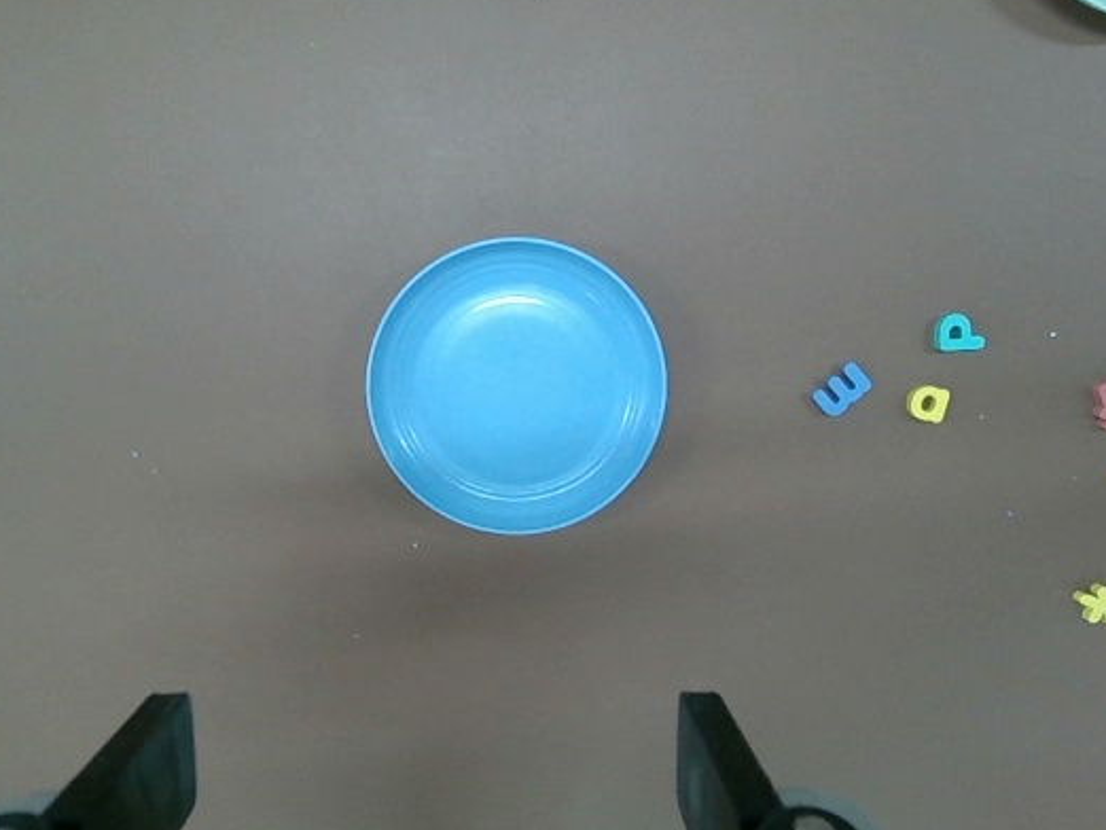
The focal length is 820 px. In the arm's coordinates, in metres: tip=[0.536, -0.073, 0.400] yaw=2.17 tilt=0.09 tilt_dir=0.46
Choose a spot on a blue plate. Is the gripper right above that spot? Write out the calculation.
Blue plate: at (518, 365)
Going straight down, the gripper lands at: (482, 386)
Error right in the picture ≈ 0.024 m
Error up in the picture ≈ 0.014 m
Picture right, in the arm's axes = (cos(yaw), sin(yaw)) = (cos(2.17), sin(2.17)) = (-0.564, 0.826)
Picture up, in the arm's axes = (-sin(yaw), cos(yaw)) = (-0.826, -0.564)
Move = error right × picture right + error up × picture up = 0.024 × (-0.564, 0.826) + 0.014 × (-0.826, -0.564) = (-0.025, 0.012) m
Target = tip + move = (0.536, -0.073) + (-0.025, 0.012) = (0.511, -0.061) m
Distance to move = √((-0.025)² + 0.012²) = 0.028 m
Lined up (within 0.02 m)? 0.028 ≥ 0.02, so no
